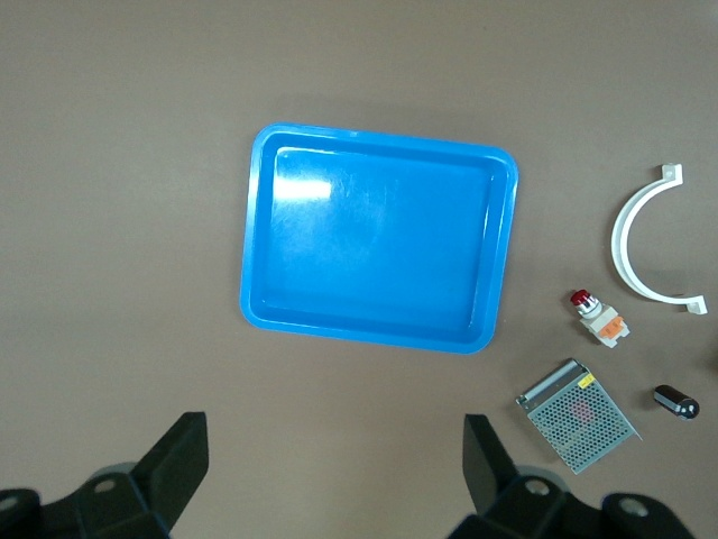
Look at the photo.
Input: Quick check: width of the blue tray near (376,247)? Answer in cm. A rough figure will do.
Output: 33 cm.
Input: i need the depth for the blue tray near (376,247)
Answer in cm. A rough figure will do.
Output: 58 cm.
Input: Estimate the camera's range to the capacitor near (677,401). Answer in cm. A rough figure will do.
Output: 56 cm.
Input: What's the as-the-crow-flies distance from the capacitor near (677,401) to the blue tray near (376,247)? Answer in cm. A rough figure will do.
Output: 44 cm.
